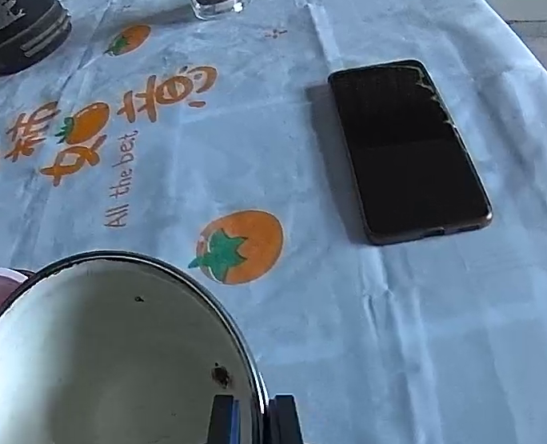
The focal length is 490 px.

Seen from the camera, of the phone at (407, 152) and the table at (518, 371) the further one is the phone.
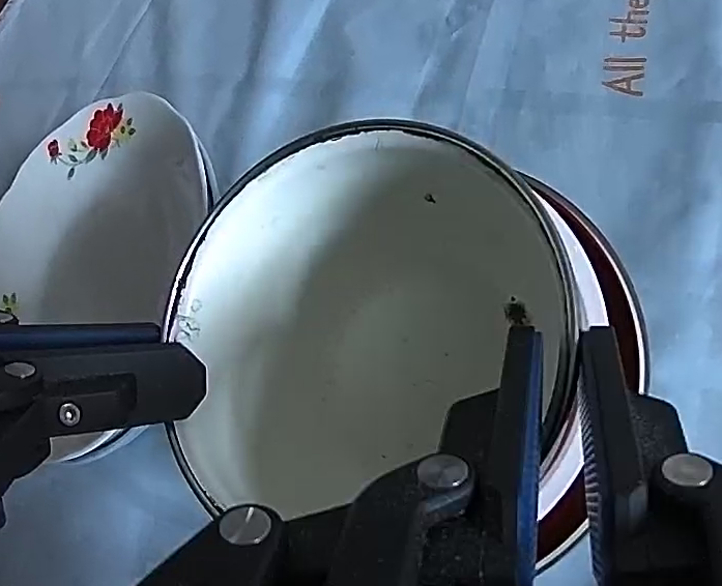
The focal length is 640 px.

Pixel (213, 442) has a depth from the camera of 16.7cm.
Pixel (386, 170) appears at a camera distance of 17.2cm.
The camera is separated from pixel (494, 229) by 15.9cm.
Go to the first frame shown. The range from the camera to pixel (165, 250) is 30.1cm.
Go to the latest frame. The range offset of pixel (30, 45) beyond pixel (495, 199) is 33.3cm.
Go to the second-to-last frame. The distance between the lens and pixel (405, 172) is 29.3cm.
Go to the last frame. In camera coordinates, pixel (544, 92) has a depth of 25.1cm.
